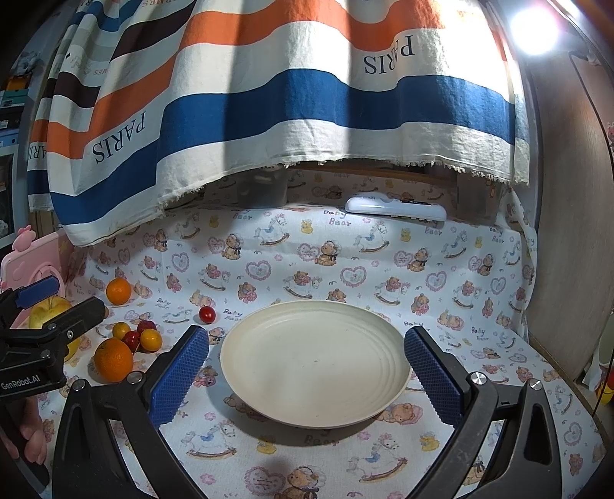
Distance from camera to the cream ribbed plate at column 384, row 369: does it exceed 38 cm? Format: JSON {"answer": false}
Depth reading at pixel column 159, row 185 (centimetres)? Format: JSON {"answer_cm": 21.4}
In terms of distance from the camera, does pixel column 198, row 93 exceed pixel column 271, row 280? Format: JSON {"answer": false}
Compute the depth of pixel column 232, row 140 in camera coordinates. In centimetres, please. Format: JSON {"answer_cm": 25.1}
